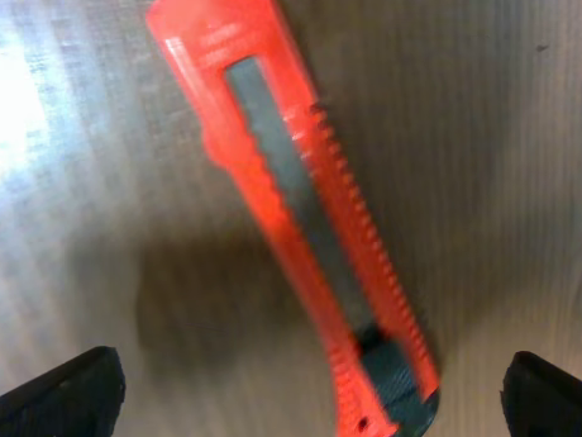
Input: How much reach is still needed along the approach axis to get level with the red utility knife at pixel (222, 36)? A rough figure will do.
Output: Still 2 centimetres.
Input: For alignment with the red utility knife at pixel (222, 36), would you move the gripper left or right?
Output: Left, I think.
